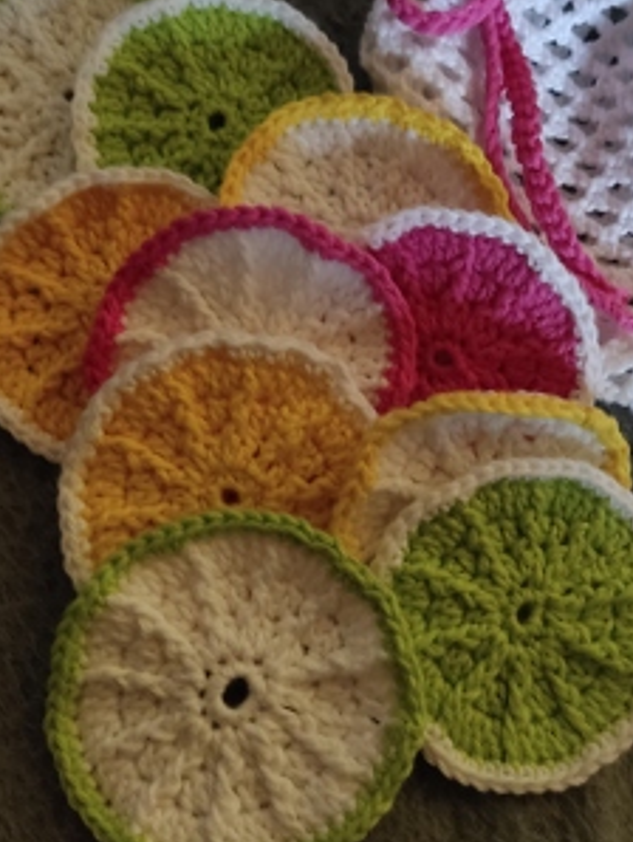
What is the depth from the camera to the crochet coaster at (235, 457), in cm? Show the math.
Edge pixels: (59, 484), (372, 412)
Real size across the view ≈ 9.2 cm
Apparent size = √((372 - 59)² + (484 - 412)²) = 321 px
Focal length ≈ 950 px
Depth = focal length × real size / apparent size = 950 × 9.2 / 321 = 27.2 cm
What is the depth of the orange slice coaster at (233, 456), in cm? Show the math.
Edge pixels: (59, 490), (373, 414)
Real size across the view ≈ 9.2 cm
Apparent size = √((373 - 59)² + (490 - 414)²) = 323 px
Depth = focal length × real size / apparent size = 950 × 9.2 / 323 = 27.1 cm
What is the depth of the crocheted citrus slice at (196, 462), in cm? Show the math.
Edge pixels: (59, 490), (373, 414)
Real size across the view ≈ 9.2 cm
Apparent size = √((373 - 59)² + (490 - 414)²) = 323 px
Depth = focal length × real size / apparent size = 950 × 9.2 / 323 = 27.1 cm
